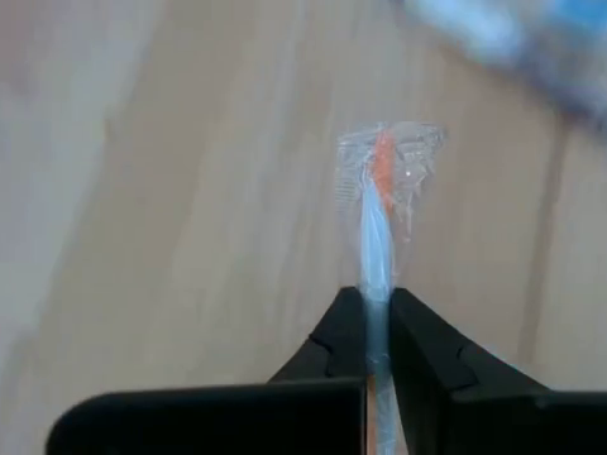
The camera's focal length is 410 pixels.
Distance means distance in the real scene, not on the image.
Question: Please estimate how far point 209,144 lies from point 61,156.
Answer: 67 millimetres

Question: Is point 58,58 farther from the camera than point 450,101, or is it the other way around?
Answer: point 58,58

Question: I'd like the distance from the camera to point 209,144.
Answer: 180 millimetres

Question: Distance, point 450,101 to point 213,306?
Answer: 128 millimetres

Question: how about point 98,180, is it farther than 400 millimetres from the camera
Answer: no

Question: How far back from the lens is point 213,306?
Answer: 164 millimetres

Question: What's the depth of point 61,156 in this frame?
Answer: 189 millimetres

